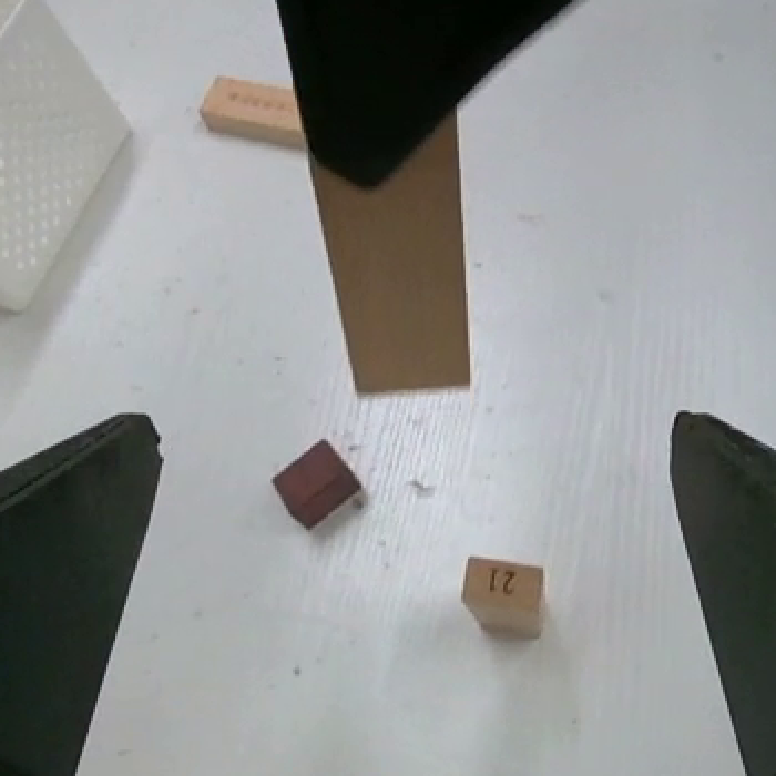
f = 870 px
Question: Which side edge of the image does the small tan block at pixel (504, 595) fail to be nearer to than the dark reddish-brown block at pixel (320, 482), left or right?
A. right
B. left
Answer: B. left

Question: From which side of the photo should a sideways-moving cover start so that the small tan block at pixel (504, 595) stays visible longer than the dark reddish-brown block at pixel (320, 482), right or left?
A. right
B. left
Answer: B. left

